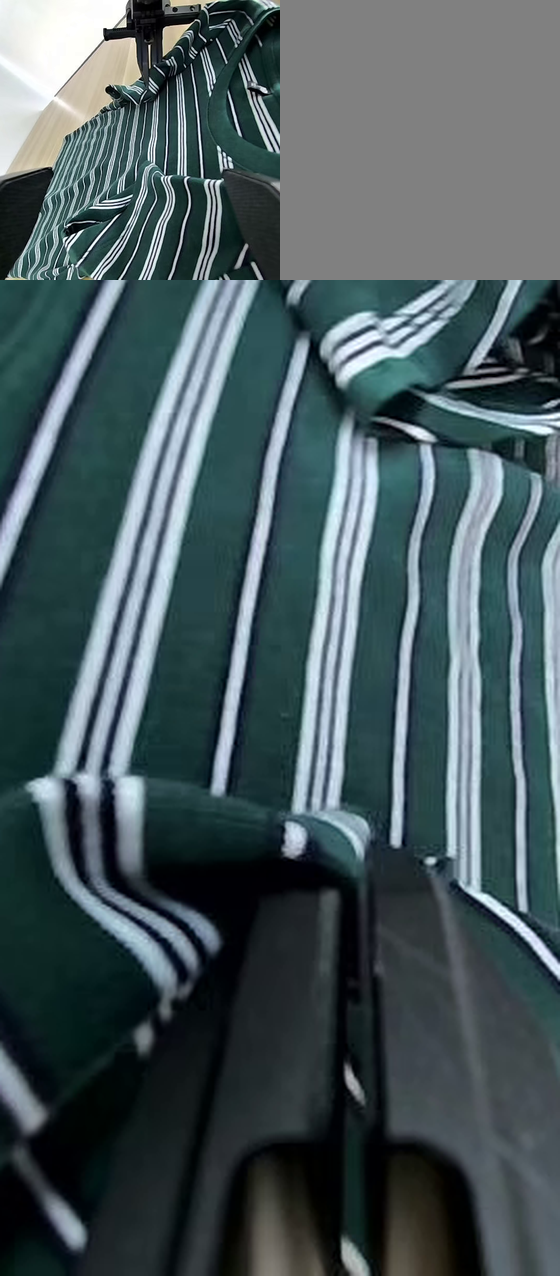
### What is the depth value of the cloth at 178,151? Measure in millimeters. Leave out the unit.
172

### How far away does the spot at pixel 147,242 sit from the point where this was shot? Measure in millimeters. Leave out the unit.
135

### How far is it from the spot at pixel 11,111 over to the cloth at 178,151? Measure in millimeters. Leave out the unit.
889

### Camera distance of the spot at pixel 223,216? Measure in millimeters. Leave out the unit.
109

